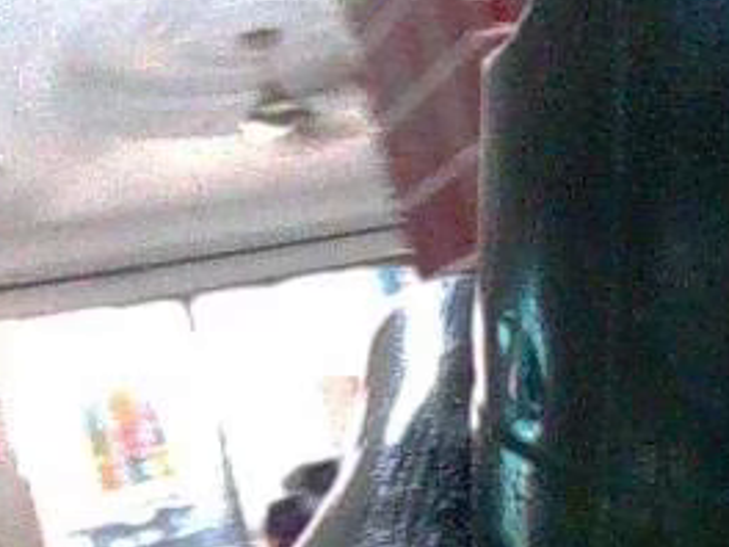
Q: Please tell me the depth of the surface at (487, 512) as seen from the camera. I need it in mm. Roughly is fine.
A: 63 mm
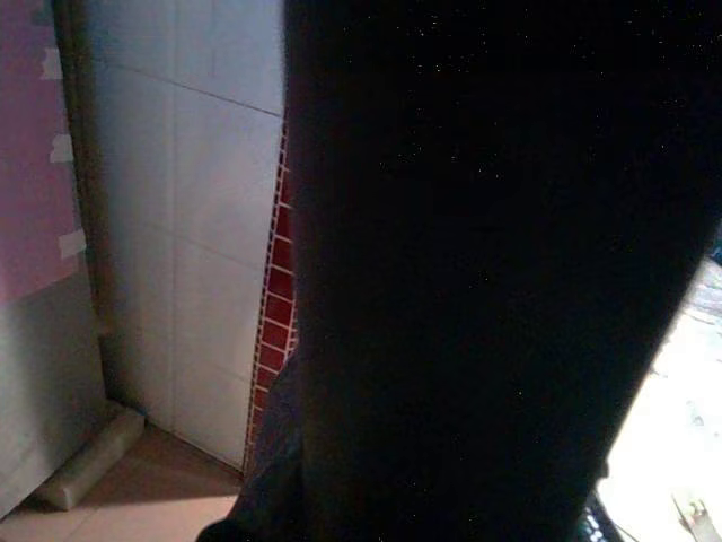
Q: Please tell me the depth of the surface at (217, 190) as seen from the camera. I need it in mm. Roughly is fine.
A: 633 mm
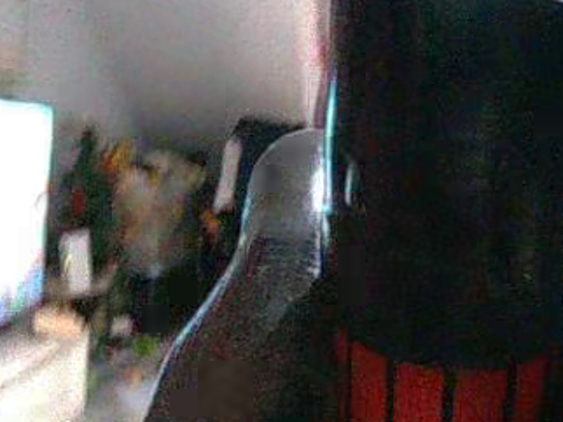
Q: Please tell me the depth of the surface at (285, 303) as seen from the camera. I need it in mm. Roughly is fine.
A: 63 mm
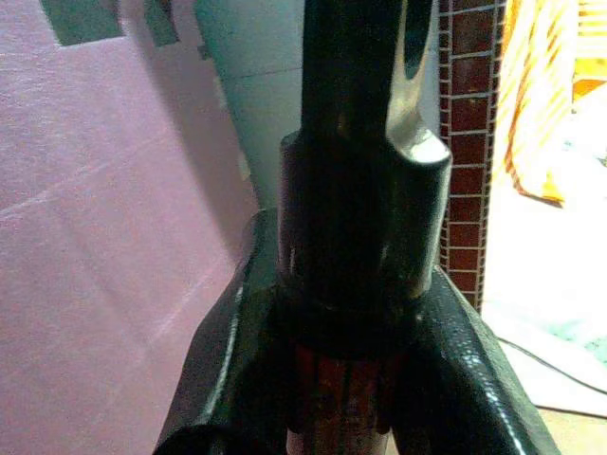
Q: Please tell me the depth of the surface at (554, 354) as seen from the camera. I need it in mm. Roughly is fine.
A: 856 mm
